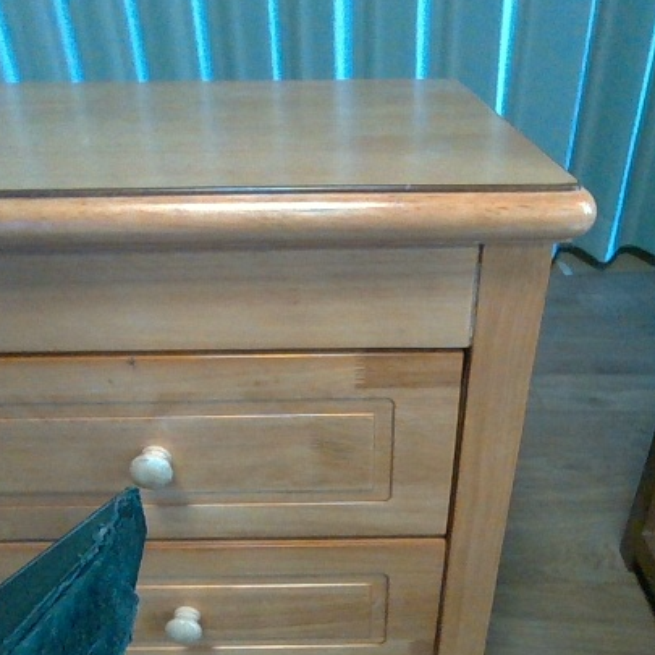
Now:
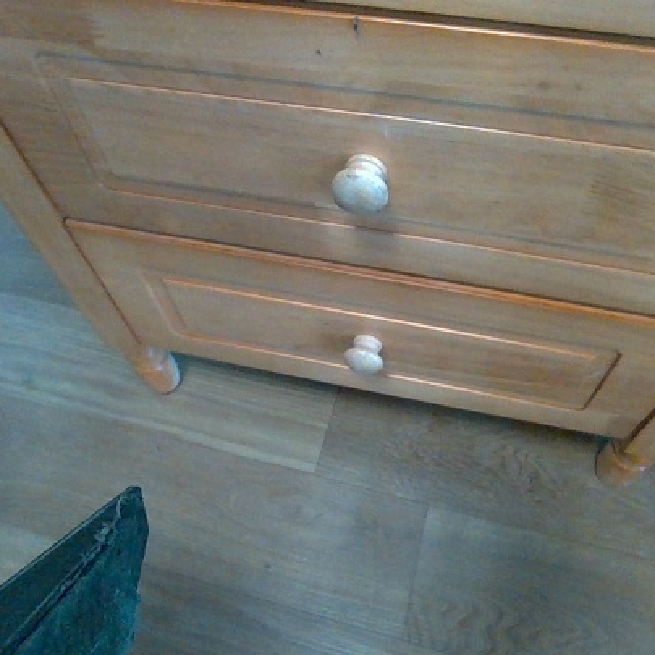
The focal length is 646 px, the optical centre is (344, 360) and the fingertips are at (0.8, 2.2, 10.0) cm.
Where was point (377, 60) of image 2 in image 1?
[149, 381]
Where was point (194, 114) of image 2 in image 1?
[23, 434]
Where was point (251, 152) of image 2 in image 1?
[69, 457]
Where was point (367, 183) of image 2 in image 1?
[154, 464]
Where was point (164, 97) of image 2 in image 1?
out of view
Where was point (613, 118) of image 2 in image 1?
[306, 397]
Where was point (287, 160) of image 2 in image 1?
[96, 459]
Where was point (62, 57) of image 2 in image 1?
out of view
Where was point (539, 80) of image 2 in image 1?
[253, 380]
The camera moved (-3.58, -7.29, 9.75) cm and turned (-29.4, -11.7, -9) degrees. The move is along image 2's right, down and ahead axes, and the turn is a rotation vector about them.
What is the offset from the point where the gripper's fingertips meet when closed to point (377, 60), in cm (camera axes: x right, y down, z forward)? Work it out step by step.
Match in image 1: (149, 381)
Lens distortion: small
Corrected for the turn = (149, 381) rotated by (29.4, 11.7, 9) degrees = (300, 5)
Parallax in x = 300 − 377 = -77 px
Pixels from centre = 300 − 344 = -44 px
Depth = (focal length × move right − pixels from centre × move ahead) ÷ parallax = (646 × (-3.58) − (-44) × 9.75) ÷ (-77) = (-2312.68 − (-429)) ÷ (-77) = -1883.68 ÷ (-77) = 24.5 cm
Right of the camera = (x − centre x) × depth ÷ focal length = (377 − 344) × 24.5 ÷ 646 = 1.3 cm
Down from the camera = (y − centre y) × depth ÷ focal length = (60 − 360) × 24.5 ÷ 646 = -11.4 cm
From the fingertips = (right, down, depth) − fingertips = (1.3, -11.4, 24.5) − (0.8, 2.2, 10.0) = (0.5, -13.6, 14.5) cm
Between the fingers? no
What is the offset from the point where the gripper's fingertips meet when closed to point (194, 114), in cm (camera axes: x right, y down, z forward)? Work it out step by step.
Match in image 1: (23, 434)
Lens distortion: small
Corrected for the turn = (23, 434) rotated by (29.4, 11.7, 9) degrees = (174, 52)
Parallax in y = 52 − 114 = -62 px
Pixels from centre = 52 − 360 = -308 px
Depth = (focal length × move down − pixels from centre × move ahead) ÷ parallax = (646 × (-7.29) − (-308) × 9.75) ÷ (-62) = (-4709.34 − (-3003)) ÷ (-62) = -1706.34 ÷ (-62) = 27.5 cm
Right of the camera = (x − centre x) × depth ÷ focal length = (194 − 344) × 27.5 ÷ 646 = -6.4 cm
Down from the camera = (y − centre y) × depth ÷ focal length = (114 − 360) × 27.5 ÷ 646 = -10.5 cm
From the fingertips = (right, down, depth) − fingertips = (-6.4, -10.5, 27.5) − (0.8, 2.2, 10.0) = (-7.2, -12.7, 17.5) cm
Between the fingers? no
